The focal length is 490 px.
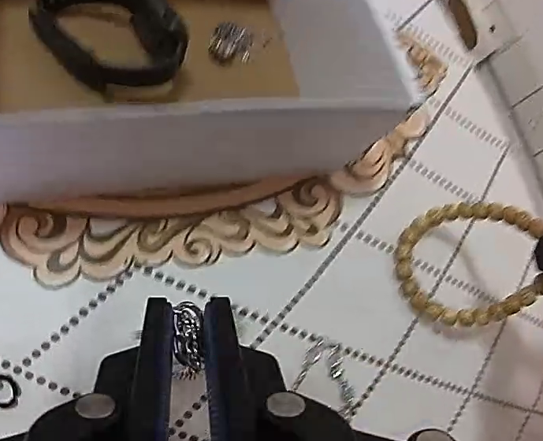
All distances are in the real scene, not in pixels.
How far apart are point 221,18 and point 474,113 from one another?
0.19 m

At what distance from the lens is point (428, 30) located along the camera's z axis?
33.4 cm

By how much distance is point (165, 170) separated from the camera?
0.587ft

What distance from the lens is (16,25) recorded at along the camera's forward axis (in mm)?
196

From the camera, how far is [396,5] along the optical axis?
0.33 meters

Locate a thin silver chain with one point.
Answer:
(334, 367)

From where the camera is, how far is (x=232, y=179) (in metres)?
0.21

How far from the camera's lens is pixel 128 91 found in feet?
0.69

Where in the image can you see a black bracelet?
(111, 38)

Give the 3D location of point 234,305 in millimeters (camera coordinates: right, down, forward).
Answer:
(-15, 36, 203)

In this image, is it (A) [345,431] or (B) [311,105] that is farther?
(B) [311,105]

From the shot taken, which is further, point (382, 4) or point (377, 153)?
point (382, 4)

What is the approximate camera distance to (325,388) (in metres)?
0.21

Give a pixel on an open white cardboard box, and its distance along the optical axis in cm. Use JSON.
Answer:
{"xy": [157, 146], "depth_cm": 15.7}

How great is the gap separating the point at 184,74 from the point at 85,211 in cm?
8.6

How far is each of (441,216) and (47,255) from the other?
0.20m

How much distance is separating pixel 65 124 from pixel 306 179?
0.14 metres

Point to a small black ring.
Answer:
(3,390)

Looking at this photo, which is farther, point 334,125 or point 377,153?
point 377,153

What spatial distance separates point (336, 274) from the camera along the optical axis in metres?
0.23

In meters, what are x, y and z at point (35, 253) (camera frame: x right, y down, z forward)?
(-0.092, 0.014, 0.173)
